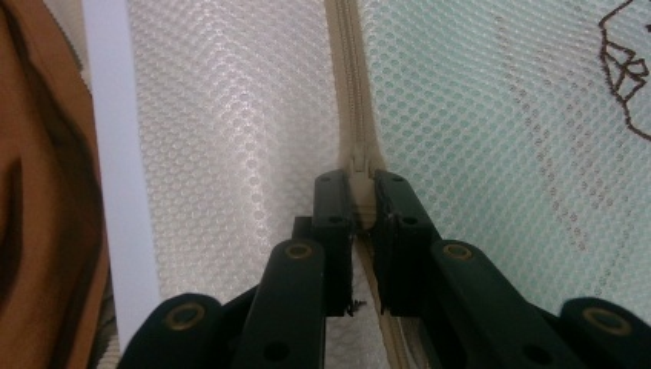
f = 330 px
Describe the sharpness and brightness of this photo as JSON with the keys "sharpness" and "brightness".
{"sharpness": "slightly soft", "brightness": "moderate"}
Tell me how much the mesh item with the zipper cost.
The photo can't show what the mesh item cost, so I can't tell.
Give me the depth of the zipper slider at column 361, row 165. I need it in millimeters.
103 mm
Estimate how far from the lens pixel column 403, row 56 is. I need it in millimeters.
132 mm
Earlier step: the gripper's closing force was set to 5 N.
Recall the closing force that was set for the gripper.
5 N
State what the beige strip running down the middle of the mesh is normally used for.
Opening and closing fabric items
